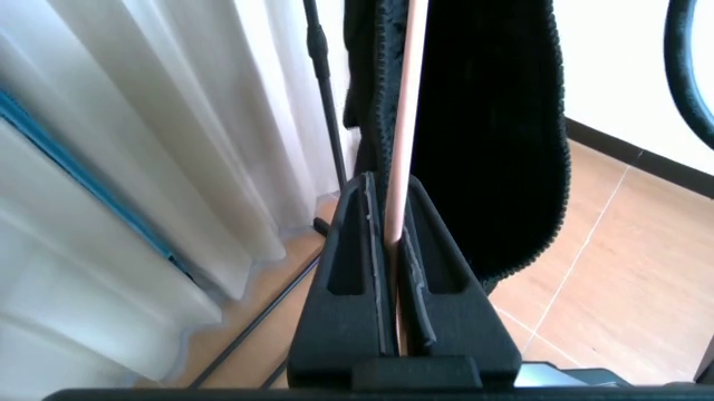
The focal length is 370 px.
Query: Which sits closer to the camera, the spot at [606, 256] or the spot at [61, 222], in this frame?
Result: The spot at [61, 222] is nearer the lens.
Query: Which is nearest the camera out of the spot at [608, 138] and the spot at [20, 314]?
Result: I'd say the spot at [20, 314].
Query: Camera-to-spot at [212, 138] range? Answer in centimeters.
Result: 79.7 centimetres.
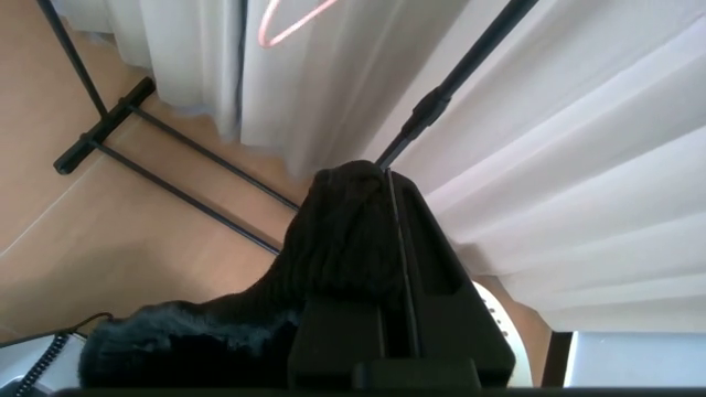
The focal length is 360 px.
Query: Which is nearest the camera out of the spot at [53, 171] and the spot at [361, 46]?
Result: I'd say the spot at [361, 46].
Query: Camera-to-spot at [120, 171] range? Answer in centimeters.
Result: 103.0 centimetres.
